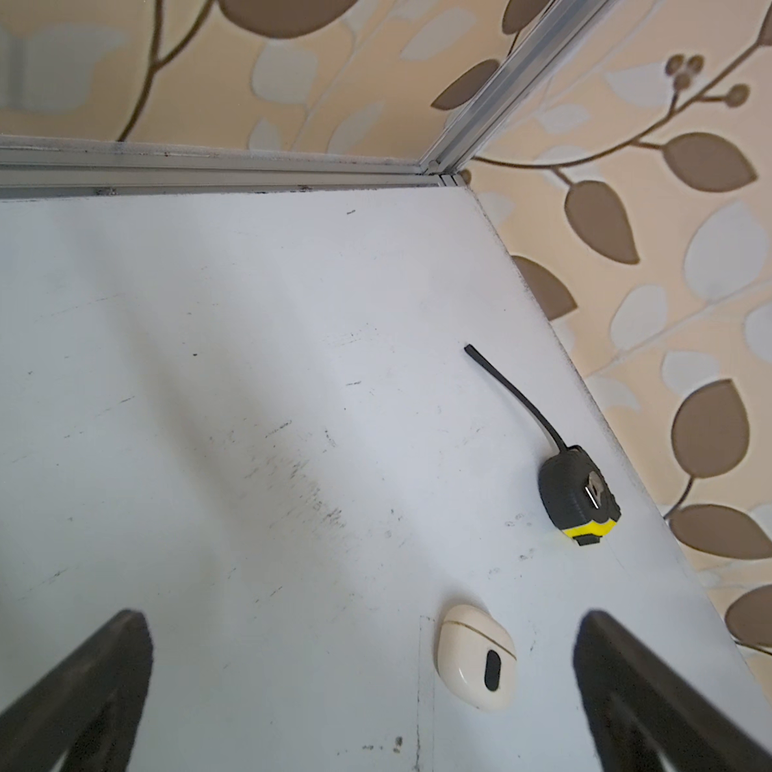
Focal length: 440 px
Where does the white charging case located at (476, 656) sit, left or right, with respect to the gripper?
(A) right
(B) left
A

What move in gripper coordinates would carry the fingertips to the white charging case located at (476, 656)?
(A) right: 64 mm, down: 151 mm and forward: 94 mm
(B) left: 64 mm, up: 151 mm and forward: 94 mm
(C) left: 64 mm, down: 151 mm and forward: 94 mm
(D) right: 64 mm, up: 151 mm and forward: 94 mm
A

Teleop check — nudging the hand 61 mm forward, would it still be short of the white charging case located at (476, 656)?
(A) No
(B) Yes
B

